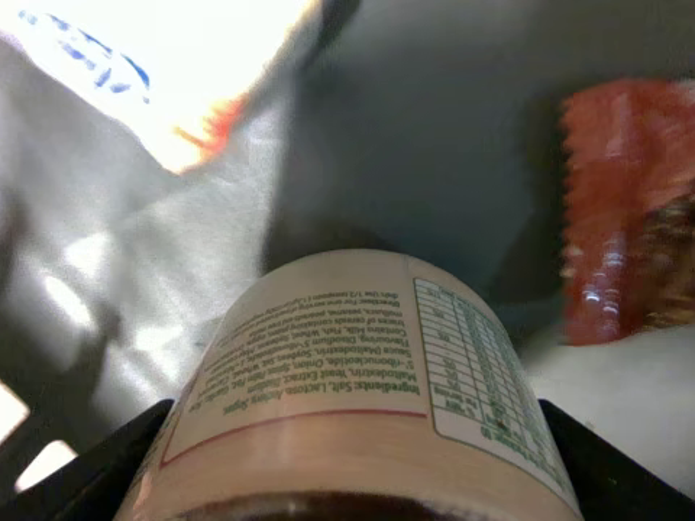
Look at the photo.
please estimate depth for the spot at [13, 453]
Answer in inches. Just the number.
Answer:
4.5
Need to know if the spot at [691, 209] is further from the camera than the spot at [494, 440].
Answer:
Yes.
At what distance from the camera does the spot at [687, 44] appear? Answer in inches. Just the number.
Answer:
3.3
Please report the distance between the lens and the spot at [319, 99]. Answer in inches. Just the number.
Answer:
3.7
